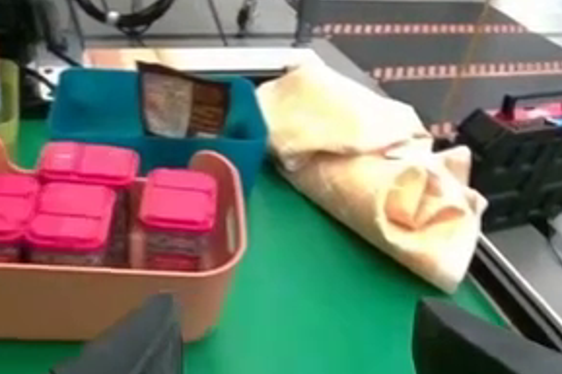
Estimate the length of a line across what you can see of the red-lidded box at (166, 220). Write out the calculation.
True size: about 4.7 cm
Edge pixels: (140, 220), (214, 220)
Size in the image = 214 - 140 = 74 px
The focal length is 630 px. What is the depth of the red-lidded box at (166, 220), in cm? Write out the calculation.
Distance from the camera = focal length * true size / size in the image = 630 * 4.7 / 74 = 40.0 cm
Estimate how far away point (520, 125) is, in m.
1.872
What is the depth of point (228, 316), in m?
0.457
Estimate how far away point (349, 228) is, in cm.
56.2
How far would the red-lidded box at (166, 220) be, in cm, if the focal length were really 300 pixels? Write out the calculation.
Distance from the camera = focal length * true size / size in the image = 300 * 4.7 / 74 = 19.1 cm
